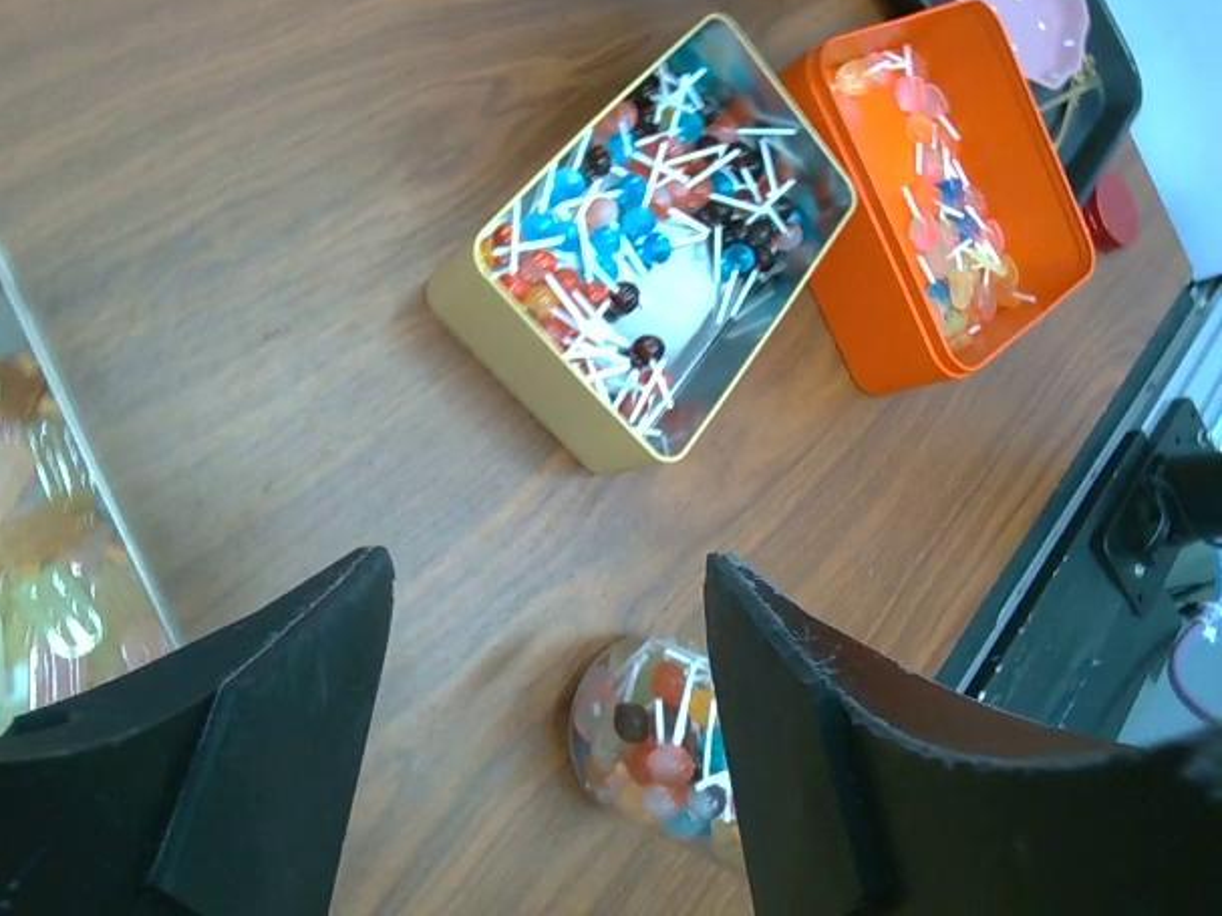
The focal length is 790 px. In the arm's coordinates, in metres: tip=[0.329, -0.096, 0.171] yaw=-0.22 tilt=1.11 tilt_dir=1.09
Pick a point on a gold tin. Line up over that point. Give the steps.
Gold tin: pixel (494, 327)
Spot straight below the gripper: (359, 584)
Gap right in the image ≈ 0.037 m
Gap up in the image ≈ 0.095 m
Image right, in the arm's axes = (cos(yaw), sin(yaw)) = (cos(-0.22), sin(-0.22)) = (0.976, -0.218)
Image up, in the arm's axes = (-sin(yaw), cos(yaw)) = (0.218, 0.976)
Move = gap right × image right + gap up × image up = 0.037 × (0.976, -0.218) + 0.095 × (0.218, 0.976) = (0.057, 0.085) m
Target = tip + move = (0.329, -0.096) + (0.057, 0.085) = (0.386, -0.011) m
Length of the move = √(0.057² + 0.085²) = 0.102 m
Lined up already (within 0.02 m)? 0.102 ≥ 0.02, so no
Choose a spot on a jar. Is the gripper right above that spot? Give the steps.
Jar: pixel (647, 749)
Spot straight below the gripper: (359, 584)
Gap right in the image ≈ 0.092 m
Gap up in the image ≈ -0.057 m
Image right, in the arm's axes = (cos(yaw), sin(yaw)) = (cos(-0.22), sin(-0.22)) = (0.976, -0.218)
Image up, in the arm's axes = (-sin(yaw), cos(yaw)) = (0.218, 0.976)
Move = gap right × image right + gap up × image up = 0.092 × (0.976, -0.218) + (-0.057) × (0.218, 0.976) = (0.077, -0.076) m
Target = tip + move = (0.329, -0.096) + (0.077, -0.076) = (0.406, -0.172) m
Length of the move = √(0.077² + (-0.076)²) = 0.108 m
Lined up (within 0.02 m)? 0.108 ≥ 0.02, so no
